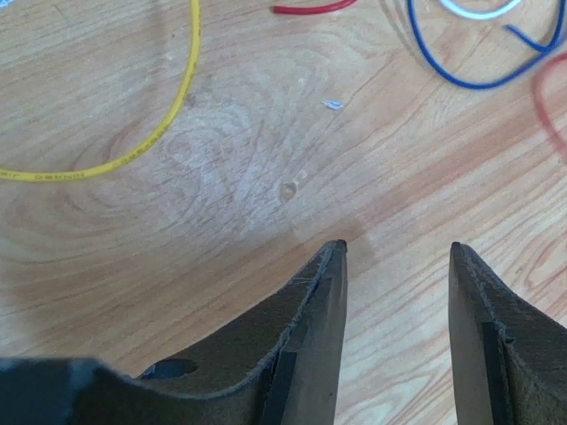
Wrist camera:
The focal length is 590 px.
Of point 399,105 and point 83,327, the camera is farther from point 399,105.
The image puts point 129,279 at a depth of 14.7 centimetres.
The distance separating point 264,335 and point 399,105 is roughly 10.3 centimetres.
